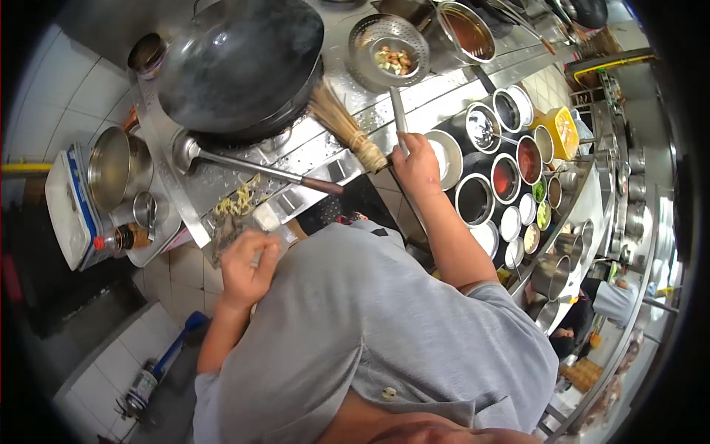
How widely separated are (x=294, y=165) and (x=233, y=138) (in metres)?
0.202

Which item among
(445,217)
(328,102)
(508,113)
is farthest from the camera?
(508,113)

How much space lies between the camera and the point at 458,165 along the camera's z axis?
1.962 ft

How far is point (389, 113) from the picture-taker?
25.66 inches

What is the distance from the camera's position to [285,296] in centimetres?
27.4

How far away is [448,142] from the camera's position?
0.610 m

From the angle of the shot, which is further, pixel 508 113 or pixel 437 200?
pixel 508 113

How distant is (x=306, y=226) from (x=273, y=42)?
1.041 meters

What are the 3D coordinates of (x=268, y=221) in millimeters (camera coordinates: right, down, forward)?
(-206, 27, 583)

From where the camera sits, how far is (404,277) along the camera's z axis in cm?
26.3

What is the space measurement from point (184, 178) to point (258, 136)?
270 millimetres

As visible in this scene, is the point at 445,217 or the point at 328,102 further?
the point at 328,102

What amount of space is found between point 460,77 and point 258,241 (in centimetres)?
87.5

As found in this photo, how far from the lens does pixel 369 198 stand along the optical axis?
4.587ft

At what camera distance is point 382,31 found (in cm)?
53.4

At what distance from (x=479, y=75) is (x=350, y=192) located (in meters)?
0.977

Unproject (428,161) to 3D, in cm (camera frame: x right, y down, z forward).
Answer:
(15.3, -9.1, 39.1)

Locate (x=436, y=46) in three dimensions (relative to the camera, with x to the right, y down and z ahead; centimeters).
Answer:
(27.5, -49.4, 50.9)

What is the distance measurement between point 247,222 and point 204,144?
274 mm

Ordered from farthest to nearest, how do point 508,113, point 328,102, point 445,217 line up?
point 508,113 > point 328,102 > point 445,217

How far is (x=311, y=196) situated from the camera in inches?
22.72

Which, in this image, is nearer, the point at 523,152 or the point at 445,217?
the point at 445,217

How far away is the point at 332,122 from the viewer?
0.554m
